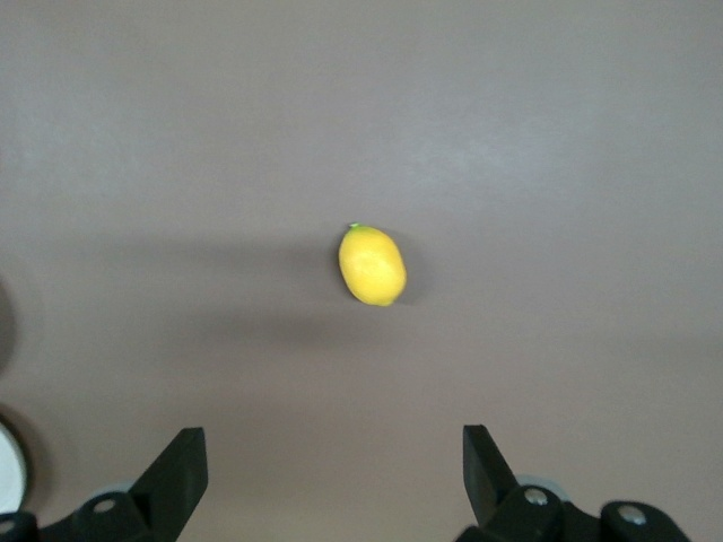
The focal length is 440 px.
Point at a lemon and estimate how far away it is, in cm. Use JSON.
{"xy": [369, 259], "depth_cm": 42.7}
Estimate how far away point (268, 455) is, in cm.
54.3
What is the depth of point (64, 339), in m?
0.531
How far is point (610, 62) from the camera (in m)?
0.450
